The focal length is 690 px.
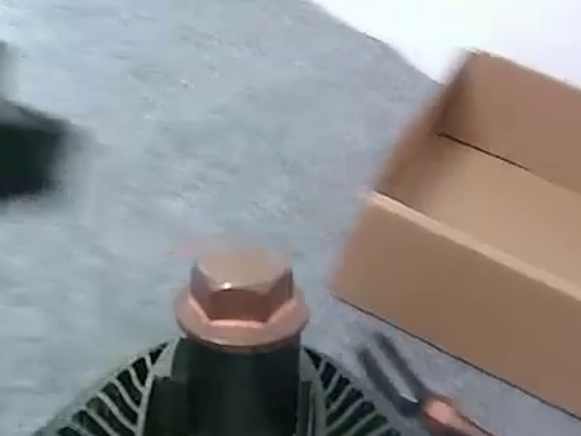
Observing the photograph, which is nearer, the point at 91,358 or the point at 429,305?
the point at 91,358

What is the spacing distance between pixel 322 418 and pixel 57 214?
0.281 meters

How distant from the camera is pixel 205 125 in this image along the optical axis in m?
0.434

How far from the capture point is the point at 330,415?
0.107 metres

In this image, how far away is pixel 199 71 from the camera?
476 millimetres

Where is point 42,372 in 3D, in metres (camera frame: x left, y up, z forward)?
(0.105, -0.065, 0.291)

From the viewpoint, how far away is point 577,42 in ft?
1.537

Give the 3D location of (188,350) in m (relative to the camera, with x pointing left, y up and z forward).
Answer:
(0.018, -0.023, 0.120)

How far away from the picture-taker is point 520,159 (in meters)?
0.468

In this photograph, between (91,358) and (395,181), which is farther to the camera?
(395,181)

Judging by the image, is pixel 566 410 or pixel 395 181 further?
pixel 395 181

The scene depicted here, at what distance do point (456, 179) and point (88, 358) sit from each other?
25.8 cm

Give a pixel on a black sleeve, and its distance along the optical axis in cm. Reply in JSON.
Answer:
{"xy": [239, 413], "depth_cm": 11.9}

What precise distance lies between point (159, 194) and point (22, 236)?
0.076 meters

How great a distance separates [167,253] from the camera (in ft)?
1.157

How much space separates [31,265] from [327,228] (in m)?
0.157

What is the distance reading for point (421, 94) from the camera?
1.699ft

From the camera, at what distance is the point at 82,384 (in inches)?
11.45

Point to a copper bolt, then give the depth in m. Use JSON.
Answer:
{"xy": [239, 295], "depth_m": 0.113}
